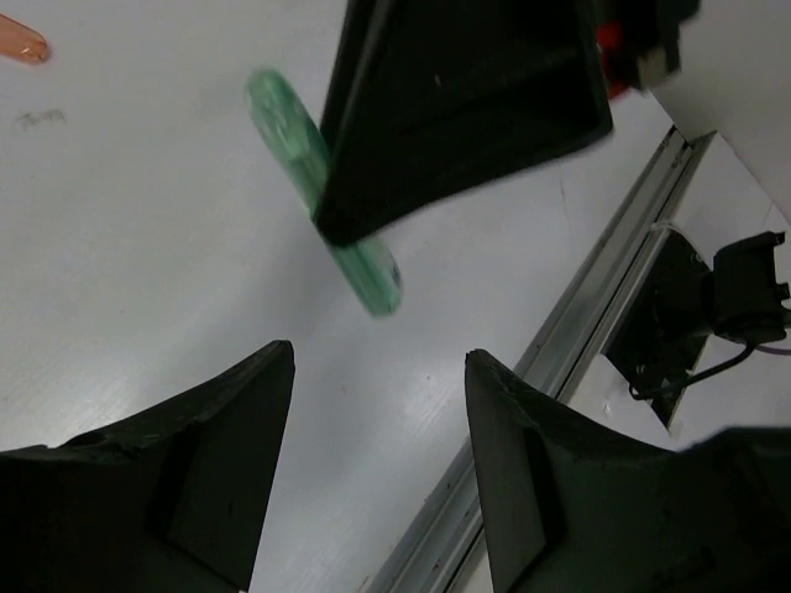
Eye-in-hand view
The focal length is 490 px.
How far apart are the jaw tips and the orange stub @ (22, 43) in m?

0.339 m

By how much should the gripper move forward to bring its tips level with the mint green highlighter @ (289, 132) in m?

0.042 m

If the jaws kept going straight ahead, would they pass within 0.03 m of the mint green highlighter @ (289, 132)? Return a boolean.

False

